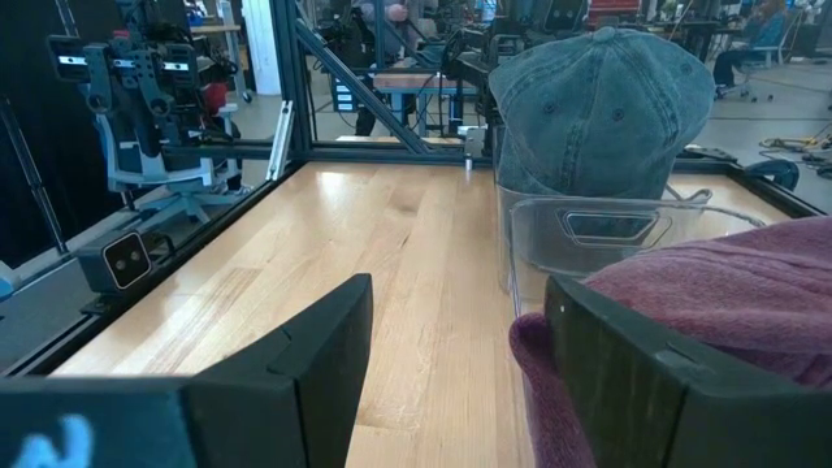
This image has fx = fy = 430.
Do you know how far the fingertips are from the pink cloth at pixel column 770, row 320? Distance from the fingertips to the pink cloth at pixel column 770, row 320: 7.3 cm.
